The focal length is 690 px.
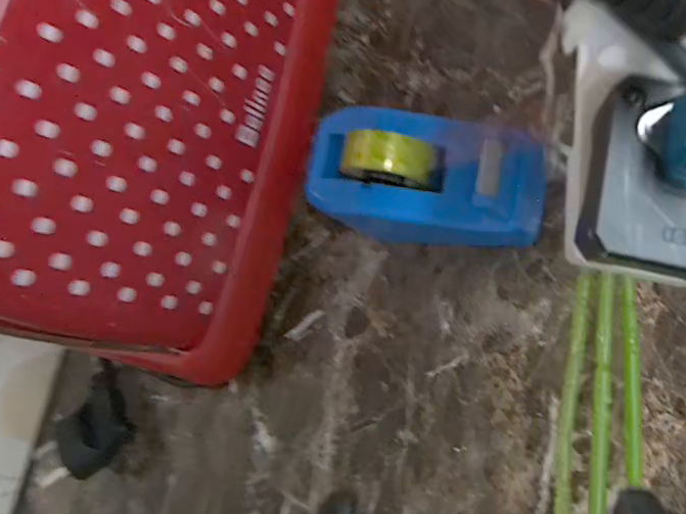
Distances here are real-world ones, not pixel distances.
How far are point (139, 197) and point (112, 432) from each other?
168 mm

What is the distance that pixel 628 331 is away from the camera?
292 millimetres

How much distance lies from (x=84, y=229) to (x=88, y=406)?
0.17m

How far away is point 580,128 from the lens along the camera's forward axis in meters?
0.12

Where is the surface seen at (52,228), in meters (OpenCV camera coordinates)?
(-0.118, -0.015, 0.326)

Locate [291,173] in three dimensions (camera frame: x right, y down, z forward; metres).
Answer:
(-0.027, -0.048, 0.415)

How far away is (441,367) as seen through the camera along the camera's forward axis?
1.168ft

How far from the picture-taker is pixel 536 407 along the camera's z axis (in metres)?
0.32

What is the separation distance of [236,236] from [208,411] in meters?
0.10

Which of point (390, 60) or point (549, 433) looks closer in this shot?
point (549, 433)

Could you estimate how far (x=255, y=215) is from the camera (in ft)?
1.32

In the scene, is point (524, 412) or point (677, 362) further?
point (524, 412)

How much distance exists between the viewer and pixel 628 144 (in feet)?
0.39

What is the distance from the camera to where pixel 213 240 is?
388 millimetres

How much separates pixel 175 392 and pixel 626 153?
1.271ft

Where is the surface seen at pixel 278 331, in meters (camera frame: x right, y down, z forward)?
(-0.032, 0.037, 0.425)

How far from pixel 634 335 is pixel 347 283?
0.17m

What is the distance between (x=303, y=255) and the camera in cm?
42.4

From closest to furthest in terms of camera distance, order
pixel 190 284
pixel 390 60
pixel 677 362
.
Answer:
pixel 677 362 < pixel 190 284 < pixel 390 60

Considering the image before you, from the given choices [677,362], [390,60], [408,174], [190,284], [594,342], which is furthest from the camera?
[390,60]

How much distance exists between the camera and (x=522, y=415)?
1.066 feet

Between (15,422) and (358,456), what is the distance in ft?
0.96

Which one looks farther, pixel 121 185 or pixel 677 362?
pixel 121 185
